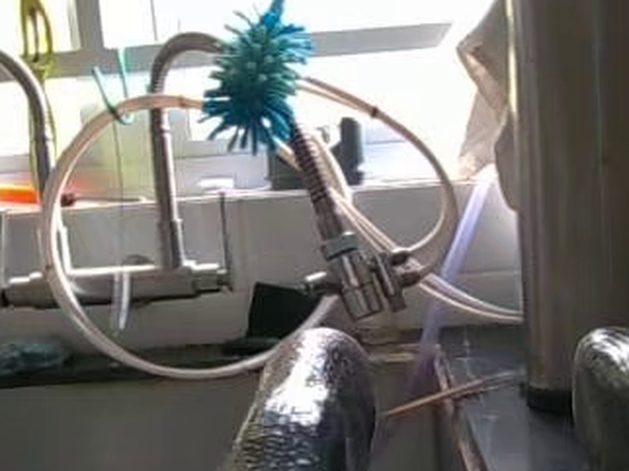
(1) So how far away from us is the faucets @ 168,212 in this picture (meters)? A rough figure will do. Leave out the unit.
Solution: 0.64
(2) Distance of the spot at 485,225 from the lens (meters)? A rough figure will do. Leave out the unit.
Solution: 0.63
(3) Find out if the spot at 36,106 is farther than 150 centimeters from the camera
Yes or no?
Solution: No
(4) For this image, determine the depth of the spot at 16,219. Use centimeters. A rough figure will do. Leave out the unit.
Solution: 68
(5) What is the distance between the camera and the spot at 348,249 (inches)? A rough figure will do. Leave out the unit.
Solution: 19
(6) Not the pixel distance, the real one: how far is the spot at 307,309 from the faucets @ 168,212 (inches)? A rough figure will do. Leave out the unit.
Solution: 5
